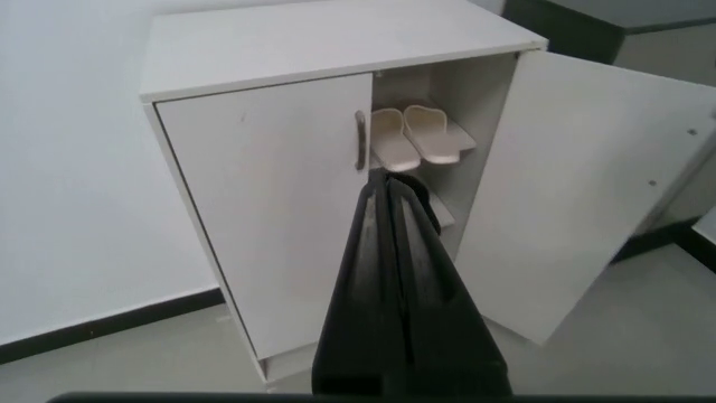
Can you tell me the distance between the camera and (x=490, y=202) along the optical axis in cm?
71.7

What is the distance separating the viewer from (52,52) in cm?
56.9

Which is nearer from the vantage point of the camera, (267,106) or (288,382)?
(267,106)

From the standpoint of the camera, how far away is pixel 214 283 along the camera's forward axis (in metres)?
1.04

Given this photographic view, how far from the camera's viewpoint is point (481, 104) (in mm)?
668

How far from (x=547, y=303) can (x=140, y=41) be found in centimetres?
93.1

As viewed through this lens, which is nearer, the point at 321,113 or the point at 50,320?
the point at 321,113

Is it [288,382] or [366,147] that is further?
[288,382]

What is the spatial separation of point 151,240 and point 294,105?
627mm

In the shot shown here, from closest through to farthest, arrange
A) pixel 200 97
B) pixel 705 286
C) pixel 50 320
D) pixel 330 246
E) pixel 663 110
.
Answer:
pixel 200 97
pixel 663 110
pixel 330 246
pixel 50 320
pixel 705 286

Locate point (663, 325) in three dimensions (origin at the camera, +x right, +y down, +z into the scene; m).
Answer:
(0.951, 0.369, 1.117)

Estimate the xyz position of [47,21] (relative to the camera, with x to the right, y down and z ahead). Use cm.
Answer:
(-46.5, -27.7, 54.4)

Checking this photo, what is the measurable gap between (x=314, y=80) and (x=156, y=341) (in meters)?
0.94

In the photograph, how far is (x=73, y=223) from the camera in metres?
0.77

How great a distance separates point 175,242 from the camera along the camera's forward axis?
2.927 feet

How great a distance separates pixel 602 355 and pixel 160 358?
1.24 meters

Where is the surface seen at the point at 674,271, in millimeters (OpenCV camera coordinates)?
(1089, 224, 1238)

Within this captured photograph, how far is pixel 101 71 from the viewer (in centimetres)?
60.5

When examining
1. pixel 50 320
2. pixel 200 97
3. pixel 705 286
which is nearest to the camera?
pixel 200 97

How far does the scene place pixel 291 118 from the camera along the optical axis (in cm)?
44.6

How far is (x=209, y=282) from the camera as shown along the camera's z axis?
102.6cm

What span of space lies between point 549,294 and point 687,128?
0.42 m

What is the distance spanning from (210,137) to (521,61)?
0.45 m
